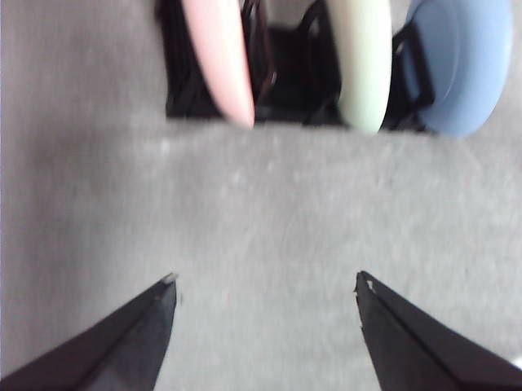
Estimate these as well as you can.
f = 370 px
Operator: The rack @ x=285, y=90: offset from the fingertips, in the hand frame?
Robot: 2.0 centimeters to the right, 3.6 centimeters up and 33.7 centimeters forward
